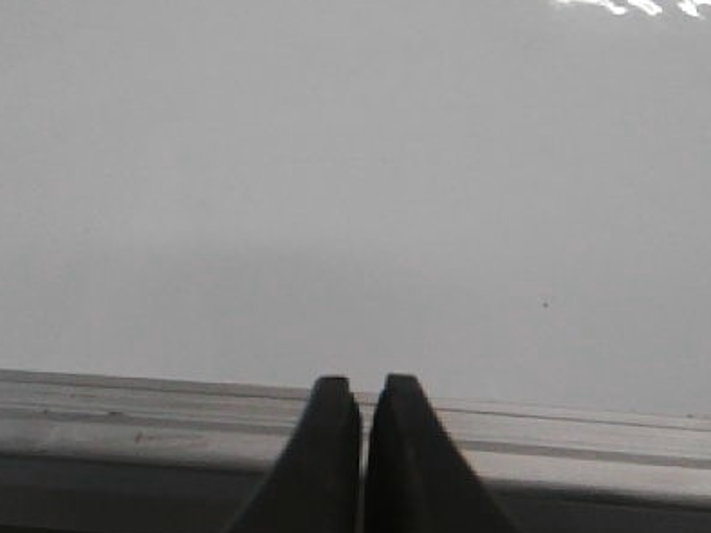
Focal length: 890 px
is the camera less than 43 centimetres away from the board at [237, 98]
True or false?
True.
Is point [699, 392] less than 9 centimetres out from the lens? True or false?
False.
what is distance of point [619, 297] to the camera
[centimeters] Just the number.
21.4
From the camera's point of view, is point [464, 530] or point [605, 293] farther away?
point [605, 293]
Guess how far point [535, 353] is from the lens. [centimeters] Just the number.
21.4
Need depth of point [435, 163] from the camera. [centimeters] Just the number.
22.1
